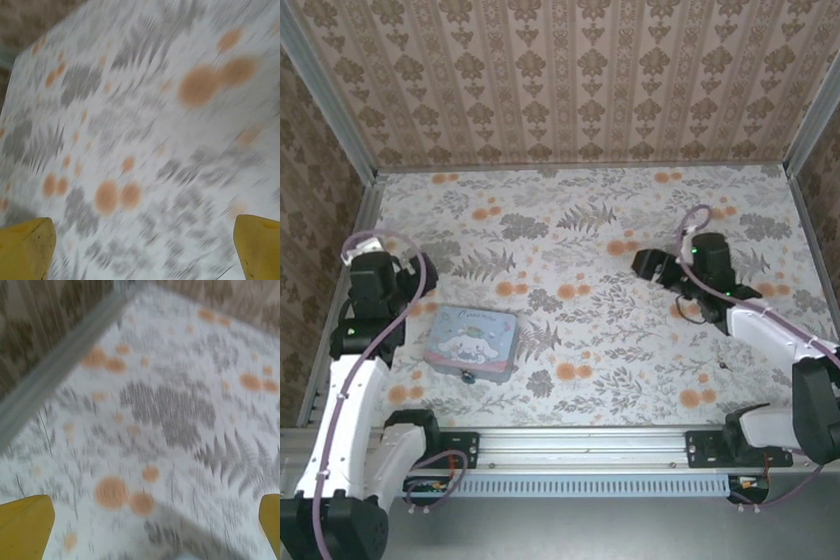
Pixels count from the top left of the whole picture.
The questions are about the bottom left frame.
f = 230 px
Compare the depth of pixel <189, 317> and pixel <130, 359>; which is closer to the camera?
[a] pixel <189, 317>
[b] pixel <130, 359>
[b]
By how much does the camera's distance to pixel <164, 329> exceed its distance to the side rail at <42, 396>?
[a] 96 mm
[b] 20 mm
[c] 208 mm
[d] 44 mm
[a]
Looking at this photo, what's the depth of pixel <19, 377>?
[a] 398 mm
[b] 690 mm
[a]
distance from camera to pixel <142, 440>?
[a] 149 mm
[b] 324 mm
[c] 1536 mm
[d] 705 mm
[b]
